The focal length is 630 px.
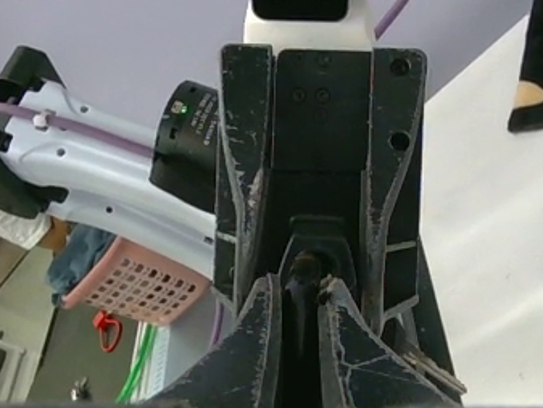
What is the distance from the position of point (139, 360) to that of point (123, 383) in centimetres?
7.2

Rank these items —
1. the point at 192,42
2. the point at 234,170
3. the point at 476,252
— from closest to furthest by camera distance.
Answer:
the point at 234,170 < the point at 476,252 < the point at 192,42

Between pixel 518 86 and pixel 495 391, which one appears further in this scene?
pixel 518 86

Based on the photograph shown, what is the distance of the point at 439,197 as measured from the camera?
66.7cm

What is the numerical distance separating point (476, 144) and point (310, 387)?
593mm

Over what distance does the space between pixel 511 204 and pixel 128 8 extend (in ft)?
1.597

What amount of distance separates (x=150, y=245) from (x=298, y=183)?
1.007 ft

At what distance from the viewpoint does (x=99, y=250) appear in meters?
1.003

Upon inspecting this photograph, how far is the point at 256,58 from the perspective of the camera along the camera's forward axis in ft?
0.809

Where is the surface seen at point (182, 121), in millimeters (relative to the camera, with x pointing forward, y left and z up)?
(355, 49, 46)

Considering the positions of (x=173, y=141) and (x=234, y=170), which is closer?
(x=234, y=170)

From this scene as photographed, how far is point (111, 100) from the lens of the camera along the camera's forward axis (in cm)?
83.8

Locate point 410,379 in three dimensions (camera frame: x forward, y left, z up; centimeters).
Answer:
(8.5, -1.9, -2.4)

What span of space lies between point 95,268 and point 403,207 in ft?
2.472

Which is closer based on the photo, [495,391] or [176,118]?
[176,118]

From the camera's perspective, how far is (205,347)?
920 millimetres

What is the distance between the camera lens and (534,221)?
54.6 centimetres

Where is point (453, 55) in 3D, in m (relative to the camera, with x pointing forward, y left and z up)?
(0.793, -0.233, 0.189)

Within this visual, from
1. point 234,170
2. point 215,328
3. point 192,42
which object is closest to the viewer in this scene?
point 234,170

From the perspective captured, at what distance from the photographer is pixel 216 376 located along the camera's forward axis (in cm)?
8.8

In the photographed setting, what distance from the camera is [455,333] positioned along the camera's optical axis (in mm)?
560

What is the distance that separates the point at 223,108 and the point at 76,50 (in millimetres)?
609

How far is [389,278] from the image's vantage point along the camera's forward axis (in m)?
0.222
